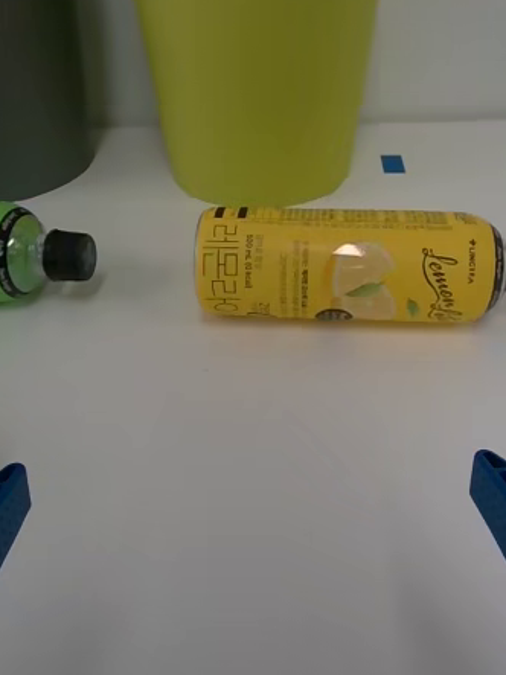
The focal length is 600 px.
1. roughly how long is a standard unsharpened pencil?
About 19 cm
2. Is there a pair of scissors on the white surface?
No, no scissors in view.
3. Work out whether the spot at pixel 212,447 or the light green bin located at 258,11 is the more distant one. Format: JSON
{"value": "light green bin located at 258,11"}
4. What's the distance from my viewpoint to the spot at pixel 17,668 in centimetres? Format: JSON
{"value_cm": 22.0}
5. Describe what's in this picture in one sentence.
A yellow lemon drink lies on its side on a white surface near a green bottle with a black cap, with a yellow-green container and a dark grey one behind and blue gripper tips at the left and right edges.
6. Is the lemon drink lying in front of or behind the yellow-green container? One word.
Front
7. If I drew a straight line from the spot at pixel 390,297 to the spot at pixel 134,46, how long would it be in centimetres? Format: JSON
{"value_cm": 39.6}
